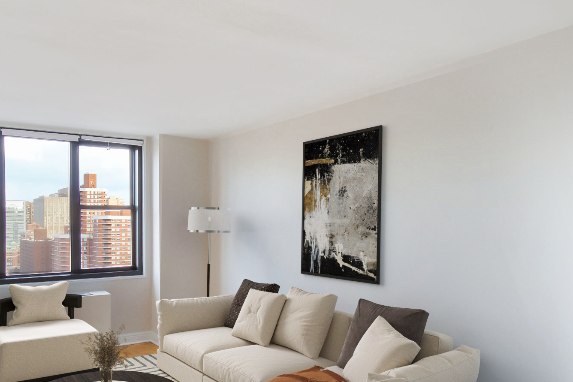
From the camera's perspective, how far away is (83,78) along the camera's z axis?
352cm

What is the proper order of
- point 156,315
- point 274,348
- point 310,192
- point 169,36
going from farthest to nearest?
point 156,315
point 310,192
point 274,348
point 169,36

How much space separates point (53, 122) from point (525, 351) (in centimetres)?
474

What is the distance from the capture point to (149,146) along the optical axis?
19.2ft

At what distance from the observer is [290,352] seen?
3.69m

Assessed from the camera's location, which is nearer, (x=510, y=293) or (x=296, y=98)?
(x=510, y=293)

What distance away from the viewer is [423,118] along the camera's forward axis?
3715 millimetres

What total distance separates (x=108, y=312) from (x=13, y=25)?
11.1 feet

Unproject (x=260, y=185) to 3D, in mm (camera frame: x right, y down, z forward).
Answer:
(-305, -45, 5210)

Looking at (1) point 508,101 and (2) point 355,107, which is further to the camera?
(2) point 355,107

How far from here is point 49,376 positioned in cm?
397

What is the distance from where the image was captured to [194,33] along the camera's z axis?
2.82m

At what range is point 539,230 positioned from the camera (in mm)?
3047

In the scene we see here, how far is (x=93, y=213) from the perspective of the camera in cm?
547

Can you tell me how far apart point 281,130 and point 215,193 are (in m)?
1.42

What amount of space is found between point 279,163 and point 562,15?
107 inches

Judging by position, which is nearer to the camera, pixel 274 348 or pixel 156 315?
pixel 274 348

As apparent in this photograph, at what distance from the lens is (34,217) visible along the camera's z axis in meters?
5.04

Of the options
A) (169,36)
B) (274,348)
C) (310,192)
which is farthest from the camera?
(310,192)

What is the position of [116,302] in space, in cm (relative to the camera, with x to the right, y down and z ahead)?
(-208, 136, 545)

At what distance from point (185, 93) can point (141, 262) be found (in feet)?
8.71

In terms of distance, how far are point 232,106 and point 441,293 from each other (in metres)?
2.43

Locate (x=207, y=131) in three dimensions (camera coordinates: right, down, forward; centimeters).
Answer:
(-96, -69, 562)
